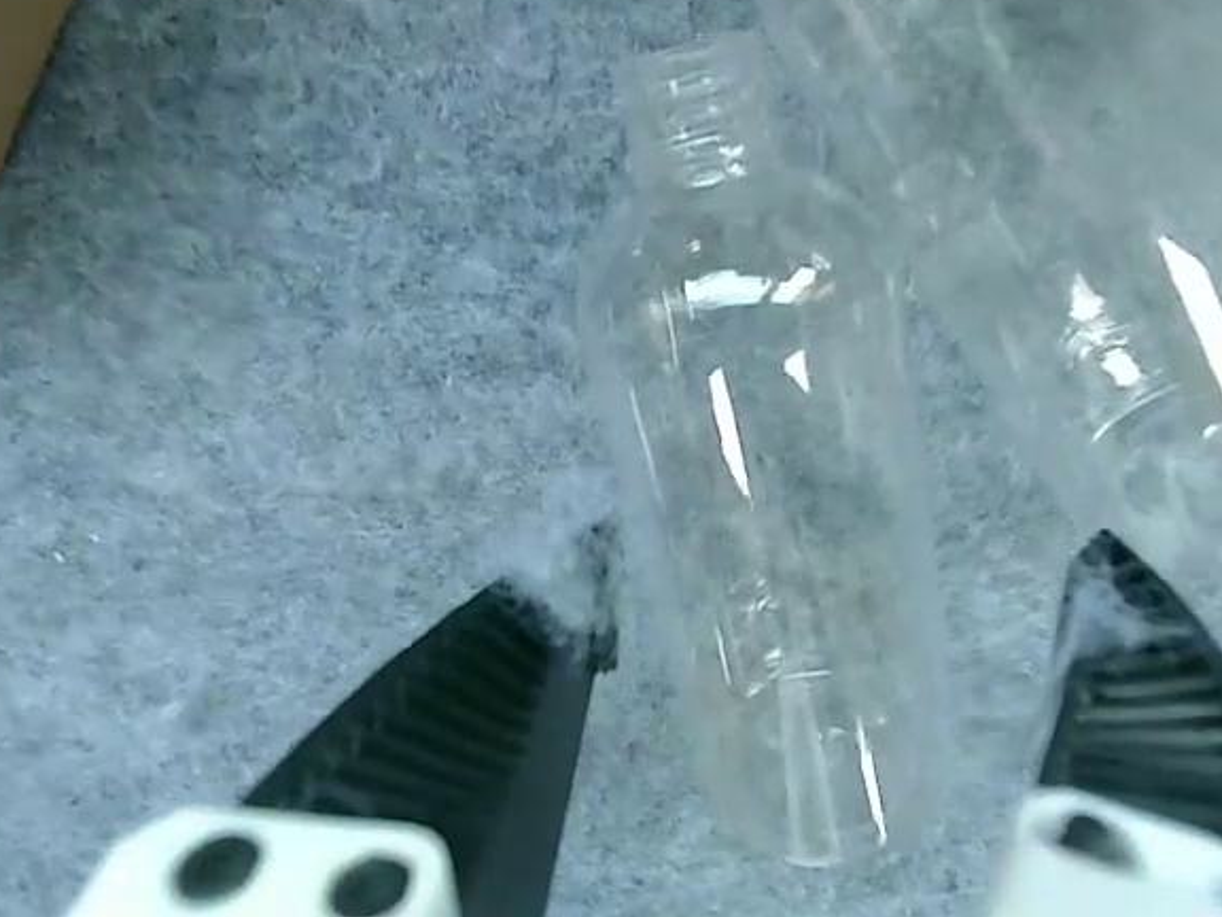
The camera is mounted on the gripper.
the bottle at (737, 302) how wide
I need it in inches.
I'd estimate 1.8 inches.

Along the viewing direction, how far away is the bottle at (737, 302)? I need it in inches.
It's 5.6 inches away.

